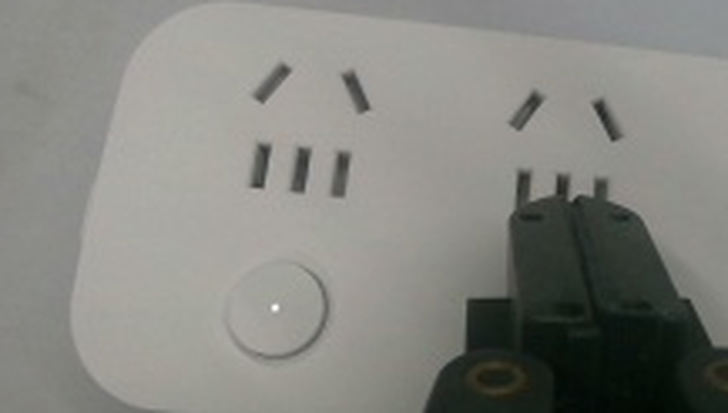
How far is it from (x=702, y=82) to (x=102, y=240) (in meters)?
0.101

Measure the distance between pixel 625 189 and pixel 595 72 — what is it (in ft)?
0.069

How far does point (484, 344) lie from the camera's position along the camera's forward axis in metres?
0.083

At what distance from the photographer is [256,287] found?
0.374 ft

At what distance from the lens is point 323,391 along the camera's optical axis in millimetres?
111

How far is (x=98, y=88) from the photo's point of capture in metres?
0.159

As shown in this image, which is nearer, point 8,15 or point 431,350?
point 431,350

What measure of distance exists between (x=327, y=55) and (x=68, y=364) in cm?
7.6

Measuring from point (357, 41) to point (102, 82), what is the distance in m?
0.063

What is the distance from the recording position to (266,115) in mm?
122

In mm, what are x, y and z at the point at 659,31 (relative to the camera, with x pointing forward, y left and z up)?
(154, -65, 39)

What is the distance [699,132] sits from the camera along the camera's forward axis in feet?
0.378

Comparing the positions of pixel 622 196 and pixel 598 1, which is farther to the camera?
pixel 598 1

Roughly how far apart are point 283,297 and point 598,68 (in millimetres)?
64

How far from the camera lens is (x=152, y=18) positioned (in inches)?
6.40

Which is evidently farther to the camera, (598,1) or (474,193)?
(598,1)

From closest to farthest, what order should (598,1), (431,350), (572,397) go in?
(572,397)
(431,350)
(598,1)

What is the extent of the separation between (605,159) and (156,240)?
0.072 m

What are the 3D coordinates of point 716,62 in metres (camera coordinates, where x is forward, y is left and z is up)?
(0.118, -0.061, 0.025)

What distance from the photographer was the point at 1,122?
0.159m

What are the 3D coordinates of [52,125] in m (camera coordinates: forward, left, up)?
(0.158, 0.061, 0.016)

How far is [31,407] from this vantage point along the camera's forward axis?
145 mm

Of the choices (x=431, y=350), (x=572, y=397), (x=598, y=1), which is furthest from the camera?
(x=598, y=1)
